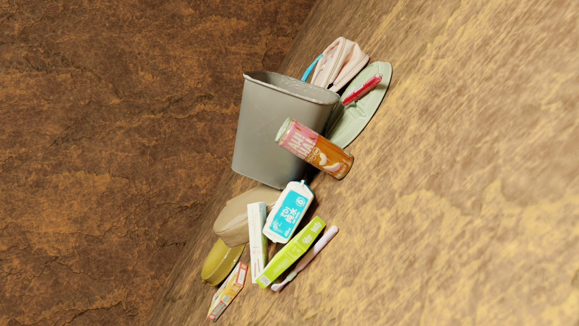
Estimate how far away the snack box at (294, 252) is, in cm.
76.2
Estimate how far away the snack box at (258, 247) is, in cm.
85.4
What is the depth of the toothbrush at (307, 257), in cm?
73.1
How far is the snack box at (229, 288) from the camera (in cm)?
107.9
